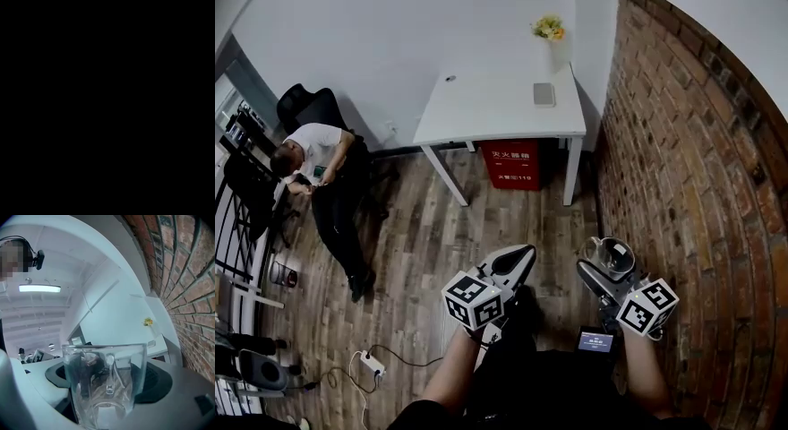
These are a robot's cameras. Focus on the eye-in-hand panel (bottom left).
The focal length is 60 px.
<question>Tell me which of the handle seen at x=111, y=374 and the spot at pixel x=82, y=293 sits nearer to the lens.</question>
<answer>The handle seen at x=111, y=374.</answer>
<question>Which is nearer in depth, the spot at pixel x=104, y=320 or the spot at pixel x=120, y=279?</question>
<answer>The spot at pixel x=120, y=279.</answer>
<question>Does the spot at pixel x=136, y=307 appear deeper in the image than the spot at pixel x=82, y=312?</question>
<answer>No.</answer>
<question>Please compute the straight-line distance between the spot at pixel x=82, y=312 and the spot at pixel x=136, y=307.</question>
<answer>1.82 m.</answer>
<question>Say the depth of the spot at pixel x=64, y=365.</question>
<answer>0.07 m.</answer>
